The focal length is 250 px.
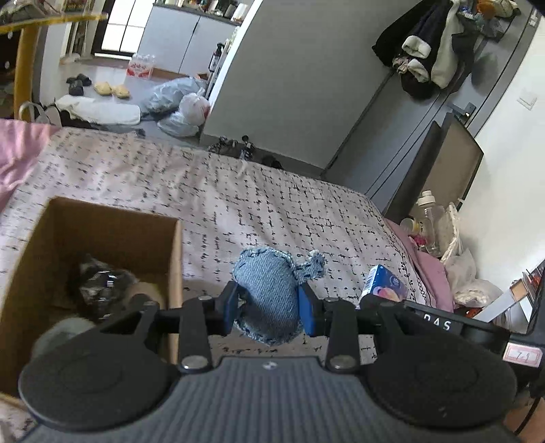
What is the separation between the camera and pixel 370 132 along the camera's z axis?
1446 millimetres

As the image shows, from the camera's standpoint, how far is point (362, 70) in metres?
1.259

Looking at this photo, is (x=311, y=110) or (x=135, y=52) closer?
(x=311, y=110)

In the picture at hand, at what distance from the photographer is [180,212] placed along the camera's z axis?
1.262 ft

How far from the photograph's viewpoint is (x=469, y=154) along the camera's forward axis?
2.485 ft

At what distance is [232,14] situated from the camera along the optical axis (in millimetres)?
1806

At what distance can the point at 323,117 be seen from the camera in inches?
58.61

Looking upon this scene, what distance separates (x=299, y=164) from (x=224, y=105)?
65.9cm

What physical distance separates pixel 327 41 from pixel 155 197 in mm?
1322

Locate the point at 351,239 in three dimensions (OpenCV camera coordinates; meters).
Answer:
(0.182, 0.025, 0.548)

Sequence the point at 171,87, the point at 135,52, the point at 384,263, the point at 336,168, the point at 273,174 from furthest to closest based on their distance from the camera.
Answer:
the point at 135,52 > the point at 336,168 > the point at 171,87 > the point at 273,174 > the point at 384,263

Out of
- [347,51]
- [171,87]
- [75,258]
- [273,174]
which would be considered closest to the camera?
[75,258]

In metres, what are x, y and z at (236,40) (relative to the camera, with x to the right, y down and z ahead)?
(-0.184, -1.058, 1.138)

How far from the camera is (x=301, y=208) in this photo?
554mm

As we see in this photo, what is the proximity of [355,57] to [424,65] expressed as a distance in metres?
0.474

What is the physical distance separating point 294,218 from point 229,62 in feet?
3.634

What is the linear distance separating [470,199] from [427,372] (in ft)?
3.773

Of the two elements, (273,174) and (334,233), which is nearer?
(334,233)

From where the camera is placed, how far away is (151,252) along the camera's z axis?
10.37 inches

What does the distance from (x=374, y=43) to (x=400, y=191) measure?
1.052 metres

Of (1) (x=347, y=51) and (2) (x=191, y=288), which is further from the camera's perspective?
(1) (x=347, y=51)

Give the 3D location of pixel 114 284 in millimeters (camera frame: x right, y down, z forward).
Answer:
(-143, 52, 200)

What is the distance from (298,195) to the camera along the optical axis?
1.901 ft
